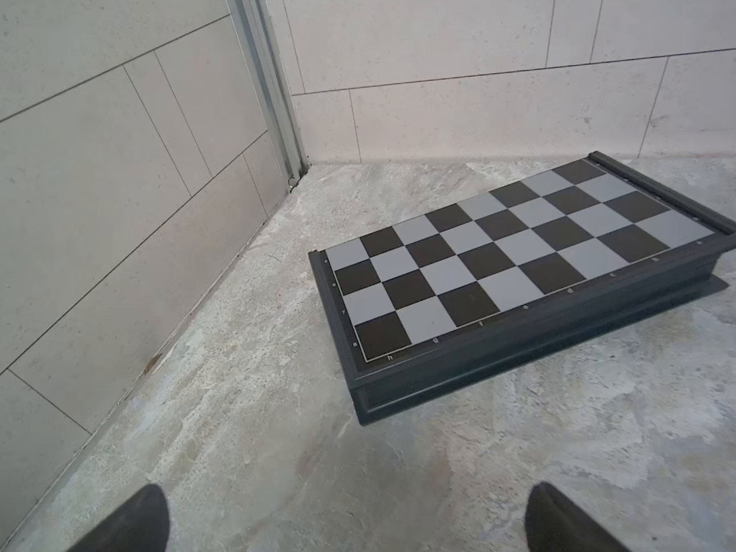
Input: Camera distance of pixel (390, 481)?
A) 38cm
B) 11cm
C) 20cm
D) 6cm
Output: C) 20cm
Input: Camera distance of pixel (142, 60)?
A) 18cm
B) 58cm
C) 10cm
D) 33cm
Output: D) 33cm
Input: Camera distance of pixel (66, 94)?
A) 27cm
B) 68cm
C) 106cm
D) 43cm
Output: A) 27cm
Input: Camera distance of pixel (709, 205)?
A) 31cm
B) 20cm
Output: A) 31cm
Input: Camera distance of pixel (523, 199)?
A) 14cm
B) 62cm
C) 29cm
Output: C) 29cm
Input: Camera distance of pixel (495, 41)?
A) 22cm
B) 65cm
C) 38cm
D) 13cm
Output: C) 38cm
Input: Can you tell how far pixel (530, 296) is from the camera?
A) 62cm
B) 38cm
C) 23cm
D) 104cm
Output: C) 23cm
